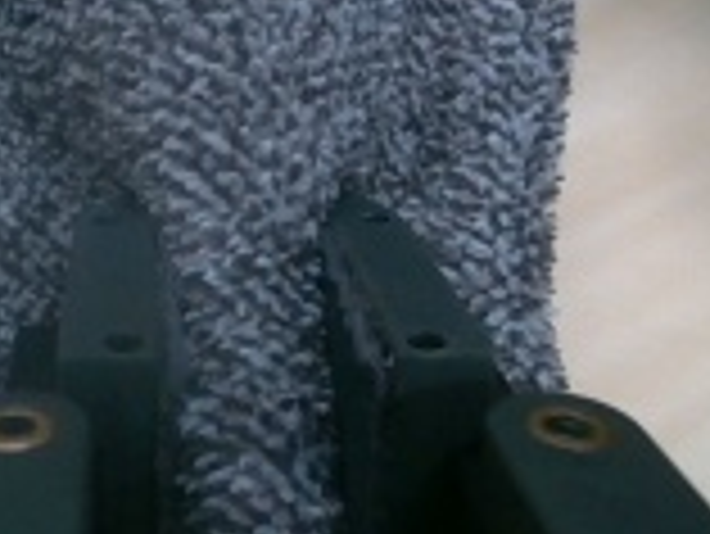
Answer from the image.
i need the depth for the spot at [558, 42]
Report lengths in mm. Leave out the unit.

103

Camera-wise, the spot at [341, 38] or the spot at [594, 56], which is closer?

spot at [341, 38]

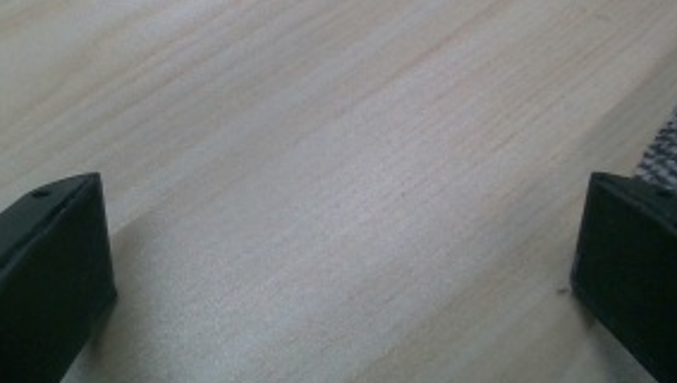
i need the depth for the spot at [436, 41]
Report lengths in mm. Leave out the unit.

130

Camera-wise, the spot at [166, 252] or the spot at [661, 104], which is closer?

spot at [166, 252]

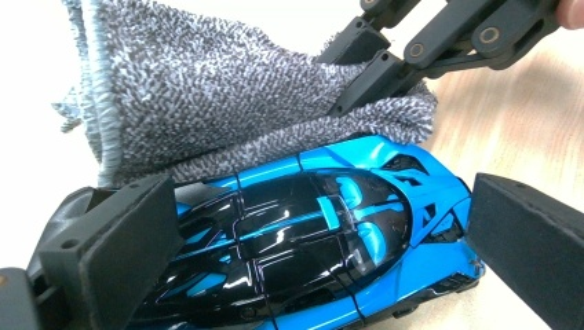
i need the depth for the spot at [503, 234]
Report lengths in mm. Leave out the unit.

74

Camera-wise, the spot at [362, 200] or the spot at [535, 140], which is closer?

spot at [362, 200]

